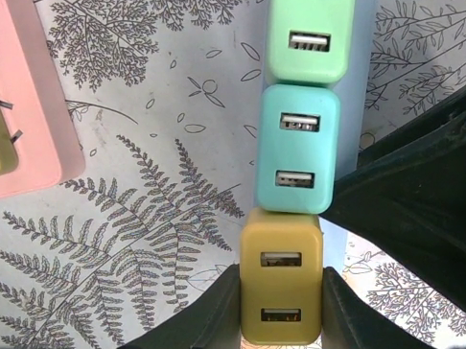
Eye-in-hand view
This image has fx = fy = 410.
If the wrist rolled 180 degrees so the camera is upside down, would the yellow plug at pixel (x=280, y=245) show up to the right or left of the pink power strip?
Answer:
left
Which way could the pink power strip slide in the image and risk hitting the teal plug at pixel (x=300, y=116), left or right?
Answer:
right
A scanner reads this picture one horizontal line at a time, beginning with the top line. Which of the yellow plug at pixel (x=280, y=245) or the pink power strip does it reach first?
Answer:
the pink power strip
